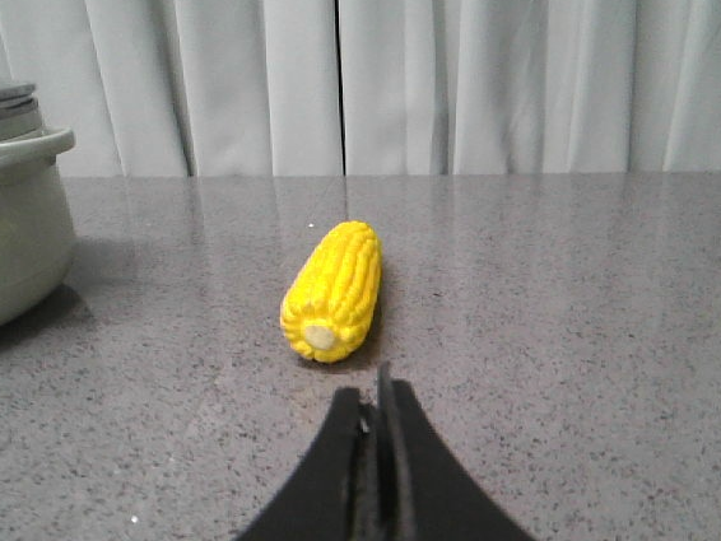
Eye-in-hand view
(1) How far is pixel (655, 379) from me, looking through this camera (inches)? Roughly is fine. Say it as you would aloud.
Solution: thirteen inches
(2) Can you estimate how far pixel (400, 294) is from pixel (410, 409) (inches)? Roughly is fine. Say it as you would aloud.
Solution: fourteen inches
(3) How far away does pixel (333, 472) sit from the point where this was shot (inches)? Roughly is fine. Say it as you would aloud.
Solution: three inches
